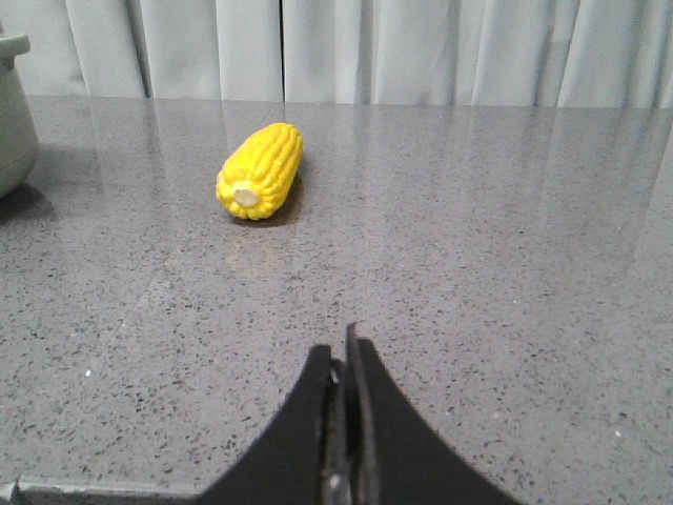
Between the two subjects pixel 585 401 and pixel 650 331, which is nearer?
pixel 585 401

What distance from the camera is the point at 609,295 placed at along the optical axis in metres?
0.298

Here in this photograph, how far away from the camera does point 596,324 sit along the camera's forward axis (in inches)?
10.72

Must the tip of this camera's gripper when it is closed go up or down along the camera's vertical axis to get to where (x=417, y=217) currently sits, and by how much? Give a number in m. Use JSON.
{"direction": "up", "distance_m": 0.049}

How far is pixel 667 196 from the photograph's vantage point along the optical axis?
0.437 metres

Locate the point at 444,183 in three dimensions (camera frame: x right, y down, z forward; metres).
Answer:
(0.098, -0.050, 0.460)

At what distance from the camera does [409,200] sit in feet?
1.388

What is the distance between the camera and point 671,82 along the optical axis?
2.363ft

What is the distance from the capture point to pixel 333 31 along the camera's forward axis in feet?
2.314

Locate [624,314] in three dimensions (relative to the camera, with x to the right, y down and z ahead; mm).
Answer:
(157, 40, 281)

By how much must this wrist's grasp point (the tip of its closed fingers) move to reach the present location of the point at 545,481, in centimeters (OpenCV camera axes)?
(7.3, 5.5, 7.1)

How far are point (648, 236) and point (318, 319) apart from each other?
0.828 ft

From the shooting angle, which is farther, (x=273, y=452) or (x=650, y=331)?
(x=650, y=331)

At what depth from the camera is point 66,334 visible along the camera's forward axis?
0.851ft

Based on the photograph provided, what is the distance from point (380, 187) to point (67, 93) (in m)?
0.548

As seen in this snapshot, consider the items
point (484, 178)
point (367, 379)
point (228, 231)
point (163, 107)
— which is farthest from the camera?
point (163, 107)

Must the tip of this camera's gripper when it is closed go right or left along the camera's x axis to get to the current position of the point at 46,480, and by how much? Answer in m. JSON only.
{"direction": "left", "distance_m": 0.105}

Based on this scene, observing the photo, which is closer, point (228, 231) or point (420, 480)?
point (420, 480)

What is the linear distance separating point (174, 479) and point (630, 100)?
778 millimetres

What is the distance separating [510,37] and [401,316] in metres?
0.557

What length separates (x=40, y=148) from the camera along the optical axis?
0.531 meters

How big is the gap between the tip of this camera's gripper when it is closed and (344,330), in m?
0.148

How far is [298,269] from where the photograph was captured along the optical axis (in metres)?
0.319

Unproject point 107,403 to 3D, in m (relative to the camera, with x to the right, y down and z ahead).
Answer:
(-0.094, 0.068, 0.218)

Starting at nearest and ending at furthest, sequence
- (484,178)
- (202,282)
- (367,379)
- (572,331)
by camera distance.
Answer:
(367,379) → (572,331) → (202,282) → (484,178)

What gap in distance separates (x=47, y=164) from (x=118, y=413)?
0.357m

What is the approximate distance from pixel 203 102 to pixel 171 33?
98mm
